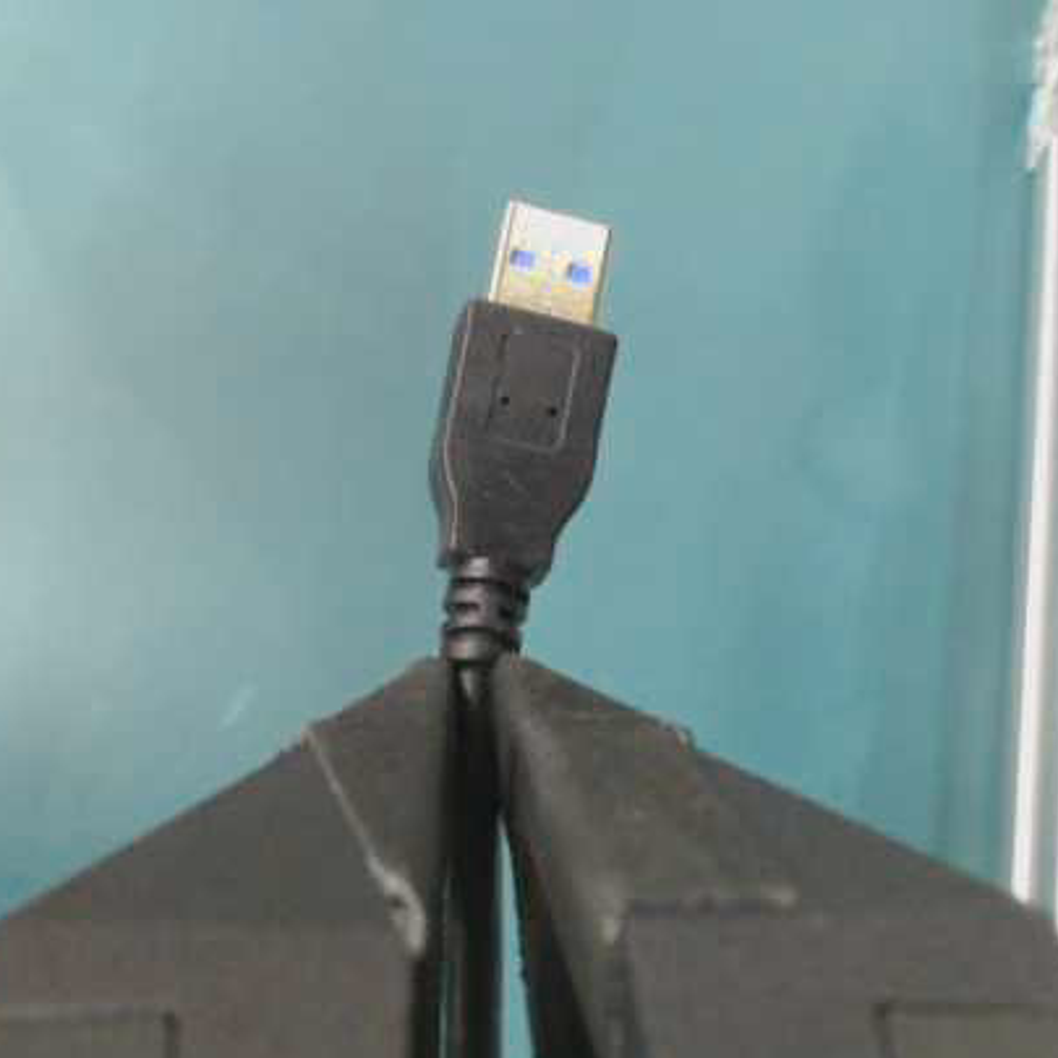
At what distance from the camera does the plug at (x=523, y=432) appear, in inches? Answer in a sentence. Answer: The plug at (x=523, y=432) has a depth from the camera of 6.3 inches.
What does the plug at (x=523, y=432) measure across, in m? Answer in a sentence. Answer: Width-wise, the plug at (x=523, y=432) comes in at 0.015 metres.
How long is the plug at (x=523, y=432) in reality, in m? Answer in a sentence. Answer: Based on the photo, the length of the plug at (x=523, y=432) is estimated at 0.046 metres.
